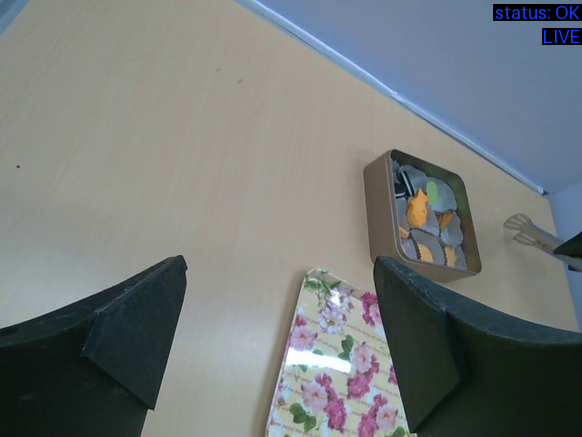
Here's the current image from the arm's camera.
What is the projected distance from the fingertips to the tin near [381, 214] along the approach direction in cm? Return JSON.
{"result_cm": 25.9}
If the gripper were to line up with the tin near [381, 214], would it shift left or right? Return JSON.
{"result": "right"}
